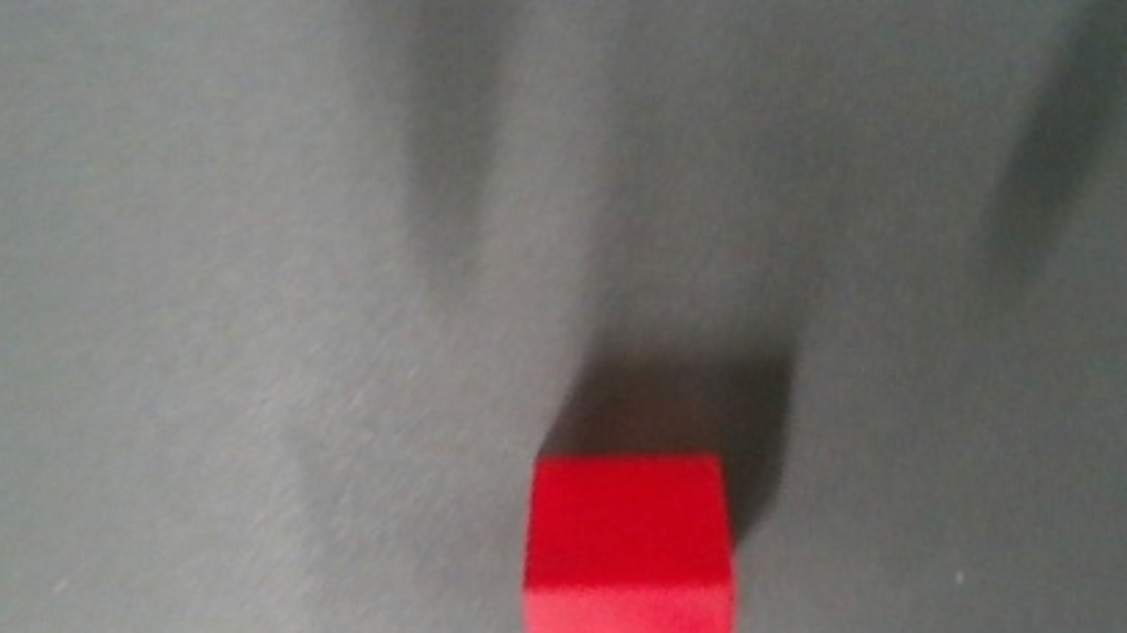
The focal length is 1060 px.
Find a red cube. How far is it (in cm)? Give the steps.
Location: (625, 585)
Edges: (524, 591), (731, 587)
Span in the image = sqrt((731 - 524)^2 + (591 - 587)^2) = 207 px
Real span ≈ 3.3 cm
Distance from the camera = focal length * real span / span in the image = 1060 * 3.3 / 207 = 16.9 cm
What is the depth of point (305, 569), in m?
0.22
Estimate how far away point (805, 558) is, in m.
0.22
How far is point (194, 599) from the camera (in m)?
0.22
